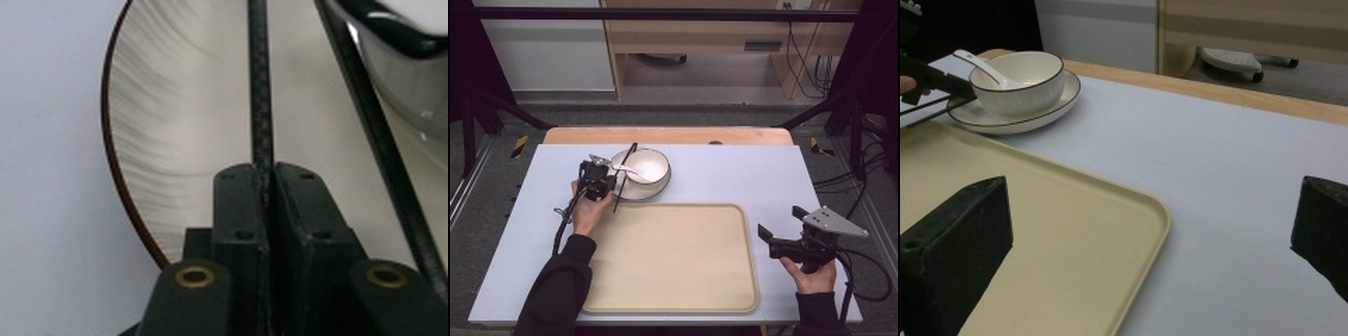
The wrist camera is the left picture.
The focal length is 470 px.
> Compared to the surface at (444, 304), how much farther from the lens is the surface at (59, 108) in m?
0.096 m.
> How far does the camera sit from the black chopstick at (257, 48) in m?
0.123 m.
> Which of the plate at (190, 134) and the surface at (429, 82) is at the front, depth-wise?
The surface at (429, 82).
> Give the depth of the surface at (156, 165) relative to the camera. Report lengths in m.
0.123 m.
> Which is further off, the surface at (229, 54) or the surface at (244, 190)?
The surface at (229, 54).
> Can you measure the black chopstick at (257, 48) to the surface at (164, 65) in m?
0.034 m.
